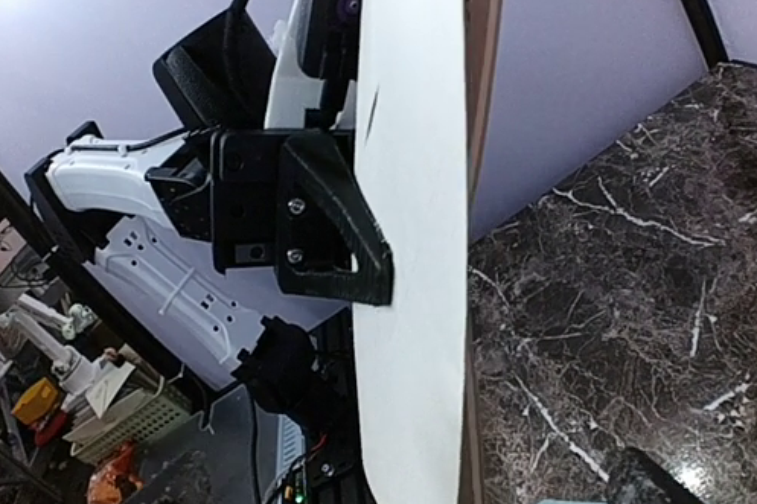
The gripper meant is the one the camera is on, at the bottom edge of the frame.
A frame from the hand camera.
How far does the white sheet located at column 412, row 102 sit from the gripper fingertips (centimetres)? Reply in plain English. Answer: Right now, the white sheet located at column 412, row 102 is 9.4 cm from the gripper tips.
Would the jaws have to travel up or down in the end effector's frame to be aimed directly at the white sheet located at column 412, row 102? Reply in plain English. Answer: In the end effector's frame, pointing straight at the white sheet located at column 412, row 102 requires the gripper to move up.
